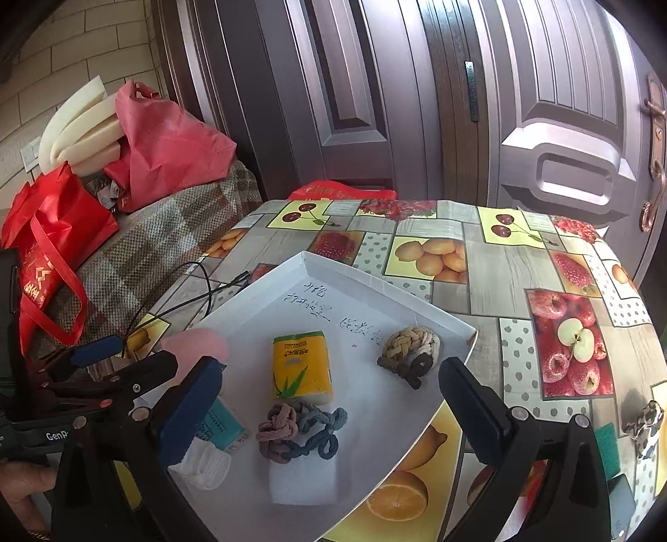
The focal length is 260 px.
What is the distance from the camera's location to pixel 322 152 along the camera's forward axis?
0.80 m

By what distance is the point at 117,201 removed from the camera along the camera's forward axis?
476 millimetres

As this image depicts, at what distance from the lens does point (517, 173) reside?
1.850 ft

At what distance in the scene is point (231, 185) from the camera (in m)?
0.60

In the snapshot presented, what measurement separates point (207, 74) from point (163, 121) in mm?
262

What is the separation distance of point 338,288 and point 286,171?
0.63 meters

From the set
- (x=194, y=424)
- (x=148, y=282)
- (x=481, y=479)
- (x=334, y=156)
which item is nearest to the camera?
(x=194, y=424)

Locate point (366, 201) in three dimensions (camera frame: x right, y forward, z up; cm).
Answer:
(7.1, 54.6, 15.0)

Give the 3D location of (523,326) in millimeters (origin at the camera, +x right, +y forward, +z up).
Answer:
(228, 245, -63)

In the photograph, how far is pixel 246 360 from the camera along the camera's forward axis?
0.908 feet

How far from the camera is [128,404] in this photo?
8.4 cm

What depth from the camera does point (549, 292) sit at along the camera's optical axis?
0.27 metres

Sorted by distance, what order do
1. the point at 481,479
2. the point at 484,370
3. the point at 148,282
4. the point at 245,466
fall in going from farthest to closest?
the point at 148,282, the point at 484,370, the point at 245,466, the point at 481,479

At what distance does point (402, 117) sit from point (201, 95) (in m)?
0.60

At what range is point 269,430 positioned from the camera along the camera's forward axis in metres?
0.16

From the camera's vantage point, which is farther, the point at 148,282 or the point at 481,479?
the point at 148,282

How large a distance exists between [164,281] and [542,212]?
1.04 m

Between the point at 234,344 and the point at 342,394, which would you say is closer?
the point at 342,394

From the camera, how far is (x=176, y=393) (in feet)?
0.25

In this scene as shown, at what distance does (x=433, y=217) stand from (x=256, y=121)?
0.58m

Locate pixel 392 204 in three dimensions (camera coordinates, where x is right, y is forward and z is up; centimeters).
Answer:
(12.2, 52.0, 14.0)

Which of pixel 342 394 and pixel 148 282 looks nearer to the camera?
pixel 342 394

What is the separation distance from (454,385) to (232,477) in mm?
213
